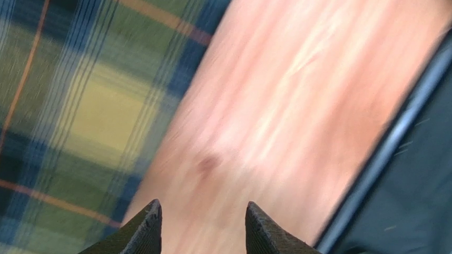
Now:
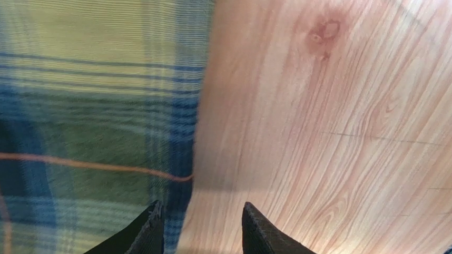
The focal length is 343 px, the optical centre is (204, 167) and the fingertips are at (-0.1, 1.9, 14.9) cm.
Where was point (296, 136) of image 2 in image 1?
[185, 216]
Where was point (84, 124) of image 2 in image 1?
[71, 176]
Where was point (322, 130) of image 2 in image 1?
[199, 215]
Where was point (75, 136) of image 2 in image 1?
[61, 182]
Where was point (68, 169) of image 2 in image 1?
[42, 203]
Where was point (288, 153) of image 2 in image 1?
[178, 225]
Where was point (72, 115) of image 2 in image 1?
[67, 169]
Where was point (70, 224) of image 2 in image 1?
[21, 244]
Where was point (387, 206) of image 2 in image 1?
out of view
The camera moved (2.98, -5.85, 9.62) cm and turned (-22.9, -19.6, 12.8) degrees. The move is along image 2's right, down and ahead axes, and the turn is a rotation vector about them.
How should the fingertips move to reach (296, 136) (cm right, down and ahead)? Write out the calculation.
Same point in image 1: (185, 216)
Lens distortion: small
With the camera's turn undone = (185, 216) rotated by (22.9, 19.6, -12.8) degrees = (303, 65)
Shift in y = 65 - 136 = -71 px
Pixels from centre = 65 - 167 = -102 px
Depth = (focal length * move down - pixels from centre * move ahead) / shift = (343 * (-5.85) - (-102) * 9.62) / (-71) = (-2006.55 - (-981.24)) / (-71) = -1025.31 / (-71) = 14.4 cm
Right of the camera = (x - centre x) * depth / focal length = (296 - 204) * 14.4 / 343 = 3.9 cm
Down from the camera = (y - centre y) * depth / focal length = (136 - 167) * 14.4 / 343 = -1.3 cm
From the fingertips = (right, down, depth) - fingertips = (3.9, -1.3, 14.4) - (-0.1, 1.9, 14.9) = (4.0, -3.2, -0.5) cm
Is that point where the fingertips would close? no
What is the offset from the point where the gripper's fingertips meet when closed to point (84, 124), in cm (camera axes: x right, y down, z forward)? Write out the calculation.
Same point in image 1: (71, 176)
Lens distortion: small
With the camera's turn undone = (71, 176) rotated by (22.9, 19.6, -12.8) degrees = (181, 54)
Shift in x = 181 - 84 = 97 px
Pixels from centre = 181 - 204 = -23 px
Depth = (focal length * move right - pixels from centre * move ahead) / shift = (343 * 2.98 - (-23) * 9.62) / 97 = (1022.14 - (-221.26)) / 97 = 1243.4 / 97 = 12.8 cm
Right of the camera = (x - centre x) * depth / focal length = (84 - 204) * 12.8 / 343 = -4.5 cm
Down from the camera = (y - centre y) * depth / focal length = (124 - 167) * 12.8 / 343 = -1.6 cm
From the fingertips = (right, down, depth) - fingertips = (-4.5, -1.6, 12.8) - (-0.1, 1.9, 14.9) = (-4.4, -3.5, -2.1) cm
Is that point where the fingertips would close? no
